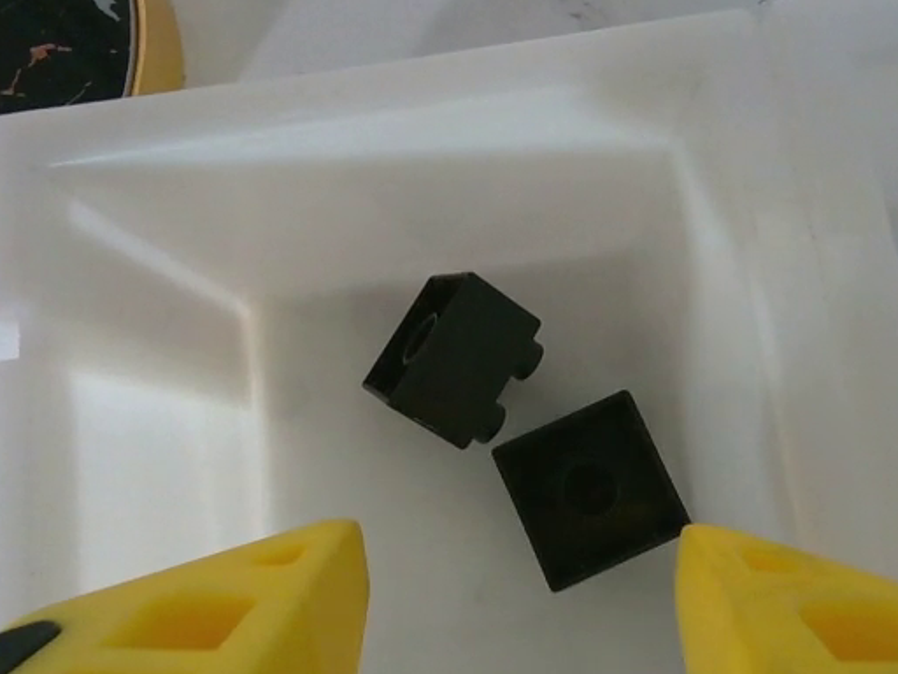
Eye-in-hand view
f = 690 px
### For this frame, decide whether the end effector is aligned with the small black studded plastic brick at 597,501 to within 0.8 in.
nope

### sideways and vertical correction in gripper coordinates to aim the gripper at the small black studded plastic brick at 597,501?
right: 0.6 in, down: 1.1 in

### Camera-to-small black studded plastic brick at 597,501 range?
5.7 in

